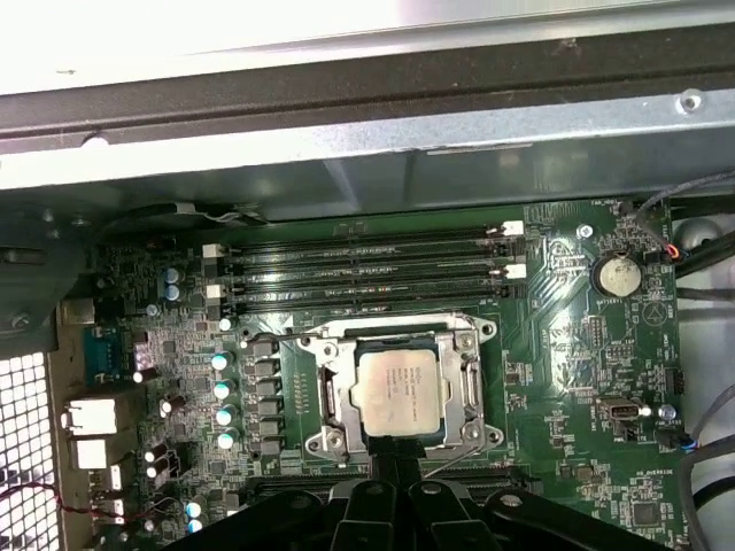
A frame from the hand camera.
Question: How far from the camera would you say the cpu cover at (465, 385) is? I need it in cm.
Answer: Somewhere near 22.8cm.

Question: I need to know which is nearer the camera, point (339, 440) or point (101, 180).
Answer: Point (101, 180), it seems.

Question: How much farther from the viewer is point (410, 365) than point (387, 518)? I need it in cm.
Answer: Point (410, 365) is farther by 13.0cm.

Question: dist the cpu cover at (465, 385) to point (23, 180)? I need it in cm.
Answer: Roughly 19.6cm in a straight line.

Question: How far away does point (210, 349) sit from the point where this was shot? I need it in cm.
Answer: Approximately 24.2cm.

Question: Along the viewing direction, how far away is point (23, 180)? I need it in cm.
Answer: 9.2cm.

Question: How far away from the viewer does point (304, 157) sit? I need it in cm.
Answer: 8.9cm or so.

